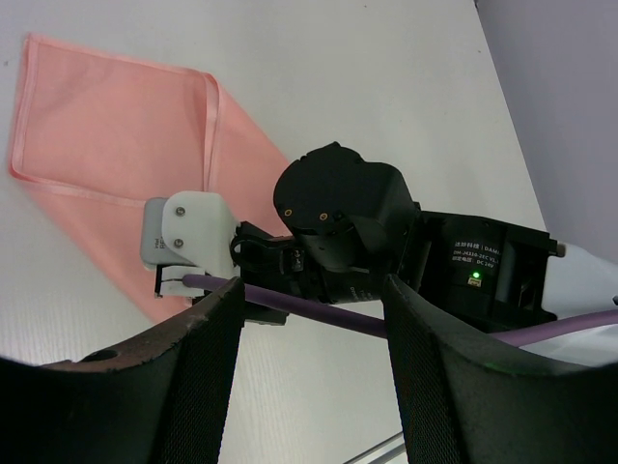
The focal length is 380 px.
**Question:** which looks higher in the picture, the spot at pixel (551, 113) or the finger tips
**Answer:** In the picture, the spot at pixel (551, 113) appears higher than the finger tips.

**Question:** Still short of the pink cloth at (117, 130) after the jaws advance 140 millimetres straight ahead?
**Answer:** Yep.

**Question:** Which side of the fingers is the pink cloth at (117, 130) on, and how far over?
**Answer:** Just about 208 millimetres to the left.

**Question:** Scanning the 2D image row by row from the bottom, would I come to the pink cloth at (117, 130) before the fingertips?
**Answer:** Nope.

